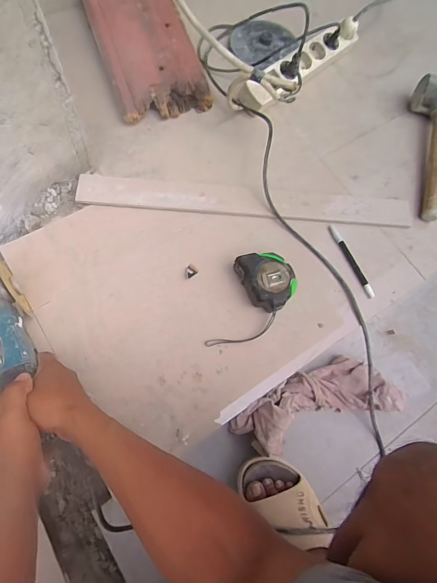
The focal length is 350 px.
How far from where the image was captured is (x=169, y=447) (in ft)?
1.561

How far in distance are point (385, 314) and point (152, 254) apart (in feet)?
1.418

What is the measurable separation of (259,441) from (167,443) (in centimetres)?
14.1

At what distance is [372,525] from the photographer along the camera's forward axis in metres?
0.243

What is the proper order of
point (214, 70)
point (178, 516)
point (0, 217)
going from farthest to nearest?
point (214, 70)
point (0, 217)
point (178, 516)

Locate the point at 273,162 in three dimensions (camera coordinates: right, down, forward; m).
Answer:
(0.101, -0.238, 0.641)

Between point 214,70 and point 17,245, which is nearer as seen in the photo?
point 17,245

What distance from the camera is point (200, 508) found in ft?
1.003

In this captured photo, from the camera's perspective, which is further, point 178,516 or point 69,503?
point 69,503

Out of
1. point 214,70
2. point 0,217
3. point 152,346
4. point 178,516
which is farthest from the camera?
point 214,70

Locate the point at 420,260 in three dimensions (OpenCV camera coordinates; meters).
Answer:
(0.352, -0.054, 0.603)

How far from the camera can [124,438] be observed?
357 mm

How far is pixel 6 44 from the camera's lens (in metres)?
0.386

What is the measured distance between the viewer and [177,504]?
0.311m

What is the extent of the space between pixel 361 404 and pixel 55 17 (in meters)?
0.970

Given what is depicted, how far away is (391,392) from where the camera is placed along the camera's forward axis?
1.879 ft

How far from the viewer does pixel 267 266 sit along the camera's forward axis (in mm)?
529

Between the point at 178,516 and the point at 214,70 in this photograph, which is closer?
the point at 178,516

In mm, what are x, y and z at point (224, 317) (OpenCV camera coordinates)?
(9, 40, 542)

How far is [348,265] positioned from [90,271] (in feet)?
1.383

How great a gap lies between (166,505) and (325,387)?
35.9 cm

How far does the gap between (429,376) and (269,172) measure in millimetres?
467

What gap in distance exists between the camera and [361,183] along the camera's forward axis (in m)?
0.629
